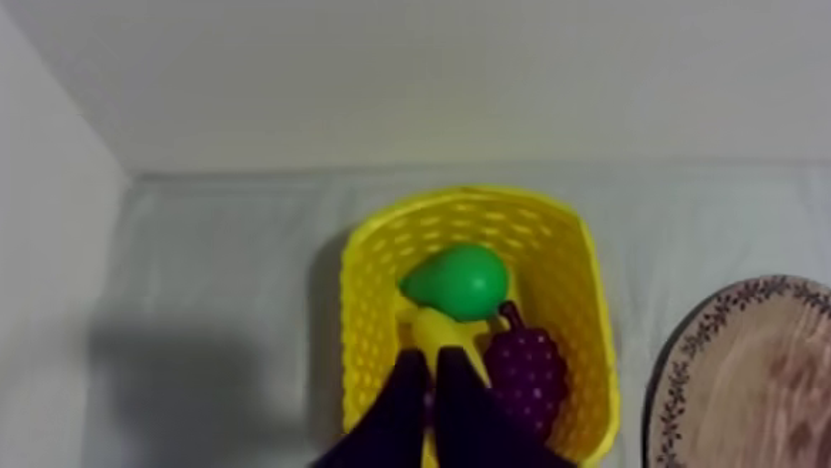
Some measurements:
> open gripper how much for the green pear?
7.5 cm
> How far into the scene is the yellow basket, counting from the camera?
41.8 cm
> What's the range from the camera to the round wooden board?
42.1 cm
